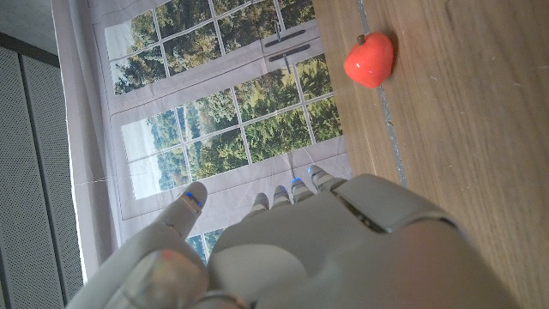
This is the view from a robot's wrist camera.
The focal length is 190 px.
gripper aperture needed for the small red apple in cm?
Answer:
~5.7 centimeters
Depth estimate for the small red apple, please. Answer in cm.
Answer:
~23.9 centimeters
